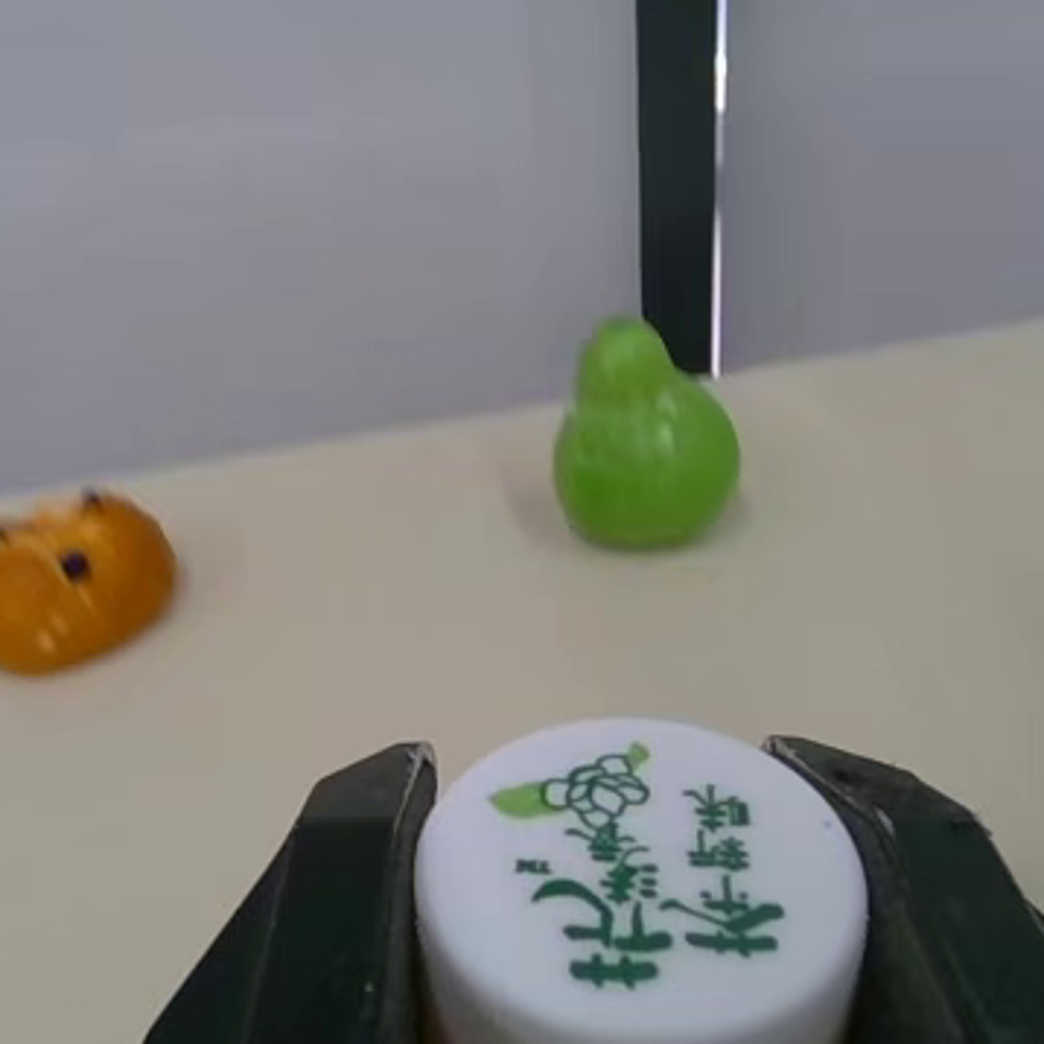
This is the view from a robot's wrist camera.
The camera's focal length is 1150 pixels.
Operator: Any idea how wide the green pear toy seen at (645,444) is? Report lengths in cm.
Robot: 6.9 cm
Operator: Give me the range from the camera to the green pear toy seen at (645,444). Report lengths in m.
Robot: 0.433 m
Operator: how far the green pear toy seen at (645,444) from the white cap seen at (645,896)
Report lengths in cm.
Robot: 37.5 cm
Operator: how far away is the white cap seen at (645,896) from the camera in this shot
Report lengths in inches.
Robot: 2.9 in
